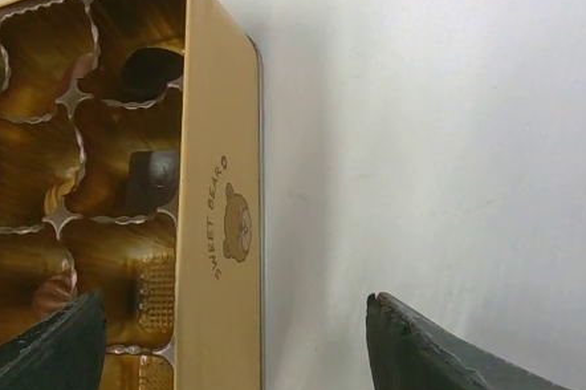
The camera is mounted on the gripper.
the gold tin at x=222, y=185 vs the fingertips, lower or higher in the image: higher
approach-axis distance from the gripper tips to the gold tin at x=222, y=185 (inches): 2.4
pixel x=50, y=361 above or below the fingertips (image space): below
